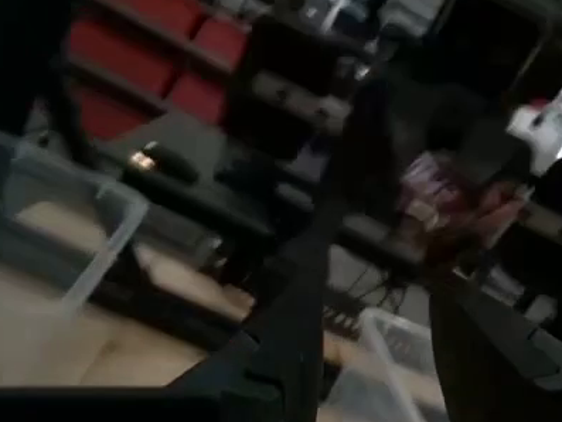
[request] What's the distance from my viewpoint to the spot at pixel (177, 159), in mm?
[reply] 898 mm.
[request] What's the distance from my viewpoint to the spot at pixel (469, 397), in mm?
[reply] 77 mm.
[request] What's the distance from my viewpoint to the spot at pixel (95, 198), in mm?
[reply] 508 mm.
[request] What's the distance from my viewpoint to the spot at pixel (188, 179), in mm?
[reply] 906 mm.
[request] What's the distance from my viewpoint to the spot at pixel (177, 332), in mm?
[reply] 573 mm.
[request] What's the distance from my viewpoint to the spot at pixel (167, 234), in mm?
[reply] 839 mm.
